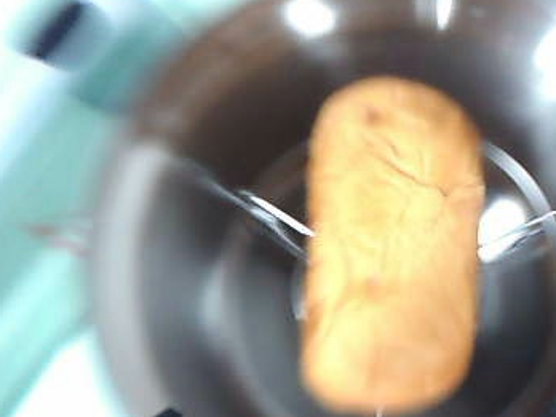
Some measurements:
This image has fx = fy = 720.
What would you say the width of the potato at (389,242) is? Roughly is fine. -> 0.04 metres
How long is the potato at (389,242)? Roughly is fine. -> 0.09 metres
